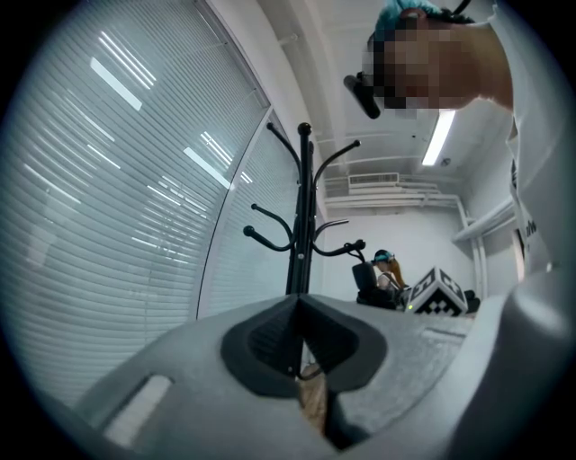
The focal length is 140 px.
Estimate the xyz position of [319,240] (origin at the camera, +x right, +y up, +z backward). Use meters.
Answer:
(0.547, -0.219, -2.503)

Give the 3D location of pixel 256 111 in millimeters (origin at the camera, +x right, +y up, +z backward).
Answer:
(-242, 819, -760)

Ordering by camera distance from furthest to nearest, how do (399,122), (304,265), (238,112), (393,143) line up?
(393,143) → (399,122) → (238,112) → (304,265)

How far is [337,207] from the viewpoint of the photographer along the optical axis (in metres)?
2.976

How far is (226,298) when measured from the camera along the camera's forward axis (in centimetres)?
53.8

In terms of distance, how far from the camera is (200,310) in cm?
41.9

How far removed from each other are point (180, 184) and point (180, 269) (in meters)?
0.297

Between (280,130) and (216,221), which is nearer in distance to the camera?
(216,221)

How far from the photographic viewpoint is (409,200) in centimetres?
234.7

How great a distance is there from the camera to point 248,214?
725 millimetres

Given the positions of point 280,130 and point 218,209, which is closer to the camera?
point 218,209

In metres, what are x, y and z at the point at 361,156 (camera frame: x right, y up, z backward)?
(1.424, 1.458, -2.378)

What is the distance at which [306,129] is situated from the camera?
0.653 ft

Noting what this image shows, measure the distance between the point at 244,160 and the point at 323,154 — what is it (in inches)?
94.10

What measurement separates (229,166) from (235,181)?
8.1 cm

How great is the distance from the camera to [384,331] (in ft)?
0.160

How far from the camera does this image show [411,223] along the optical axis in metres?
2.522

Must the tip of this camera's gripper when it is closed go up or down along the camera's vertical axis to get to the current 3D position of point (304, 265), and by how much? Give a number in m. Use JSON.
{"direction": "down", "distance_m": 0.037}

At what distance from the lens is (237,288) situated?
0.604 meters

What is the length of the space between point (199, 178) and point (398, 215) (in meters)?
3.655

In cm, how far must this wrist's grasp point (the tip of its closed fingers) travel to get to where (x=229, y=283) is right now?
57.2

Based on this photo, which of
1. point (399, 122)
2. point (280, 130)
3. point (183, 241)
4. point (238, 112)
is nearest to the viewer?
point (183, 241)

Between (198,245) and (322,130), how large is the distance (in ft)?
8.740

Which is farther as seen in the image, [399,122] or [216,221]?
[399,122]

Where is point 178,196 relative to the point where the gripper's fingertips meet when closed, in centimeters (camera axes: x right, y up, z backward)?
(-39.8, 16.7, -27.8)

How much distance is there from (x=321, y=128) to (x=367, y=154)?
104.4 cm

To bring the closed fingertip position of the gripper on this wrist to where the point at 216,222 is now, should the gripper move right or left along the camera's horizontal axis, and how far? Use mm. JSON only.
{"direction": "left", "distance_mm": 323}
